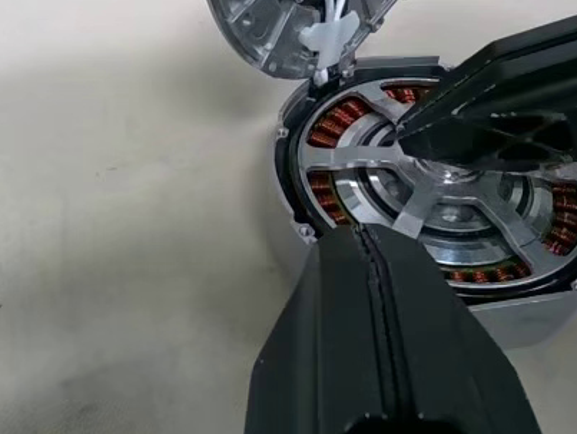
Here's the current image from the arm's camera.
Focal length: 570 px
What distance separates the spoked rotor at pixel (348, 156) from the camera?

about 14.7 centimeters

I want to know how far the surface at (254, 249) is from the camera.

about 15.9 centimeters

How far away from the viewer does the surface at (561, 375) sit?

about 13.8 centimeters

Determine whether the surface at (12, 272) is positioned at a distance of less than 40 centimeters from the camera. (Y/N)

Y

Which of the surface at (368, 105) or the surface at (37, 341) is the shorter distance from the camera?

the surface at (37, 341)

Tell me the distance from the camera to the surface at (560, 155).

about 12.0 centimeters

